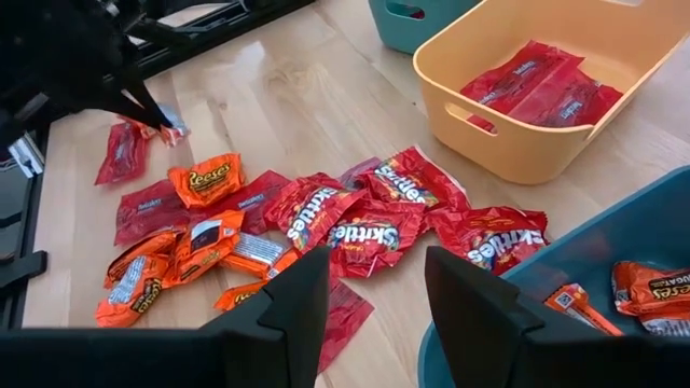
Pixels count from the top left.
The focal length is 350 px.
the spot at pixel (385, 118) z distance from camera: 36.4 centimetres.
nearest to cam (the spot at pixel (317, 345)|the spot at pixel (395, 219)): The spot at pixel (317, 345).
measured depth of the spot at pixel (440, 332): 9.4 centimetres.
estimated depth of the spot at pixel (353, 157): 34.1 centimetres.
depth at the spot at pixel (185, 168): 38.4 centimetres.
point-to-point distance the spot at pixel (353, 157)–the spot at pixel (440, 332): 25.8 centimetres.
